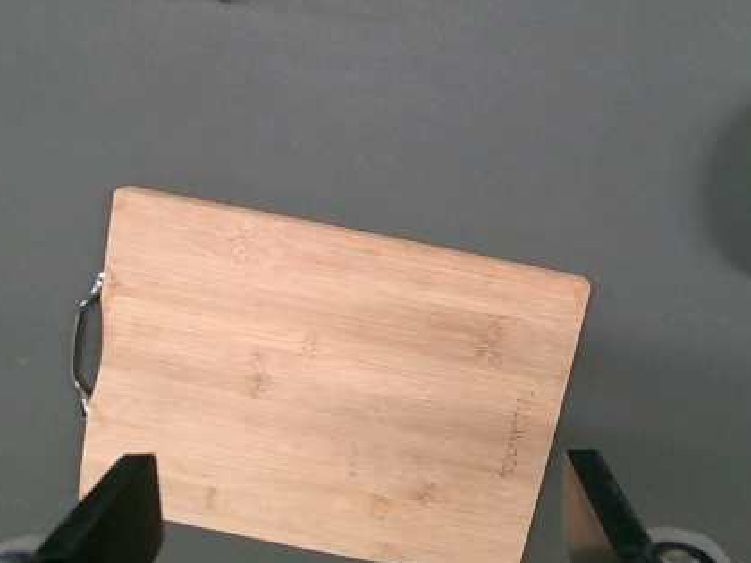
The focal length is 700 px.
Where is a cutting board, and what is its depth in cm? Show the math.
Pixel: (340, 392)
Edge pixels: (103, 344), (553, 434)
Size in the image = sqrt((553 - 103)^2 + (434 - 344)^2) = 459 px
Actual size: about 32.9 cm
Depth = focal length * actual size / size in the image = 700 * 32.9 / 459 = 50.2 cm
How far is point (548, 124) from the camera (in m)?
0.47
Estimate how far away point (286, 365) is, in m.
0.49
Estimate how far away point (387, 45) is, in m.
0.47
